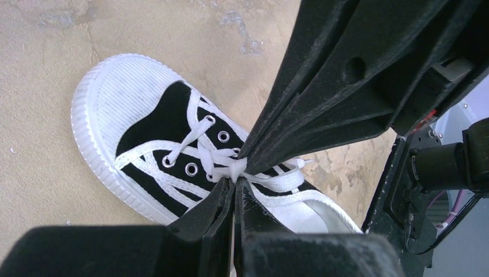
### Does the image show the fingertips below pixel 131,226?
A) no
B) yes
A

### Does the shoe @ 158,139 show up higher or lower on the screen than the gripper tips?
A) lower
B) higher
B

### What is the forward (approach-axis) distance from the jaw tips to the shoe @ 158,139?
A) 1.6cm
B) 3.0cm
B

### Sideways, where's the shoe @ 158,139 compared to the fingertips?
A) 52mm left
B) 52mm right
A

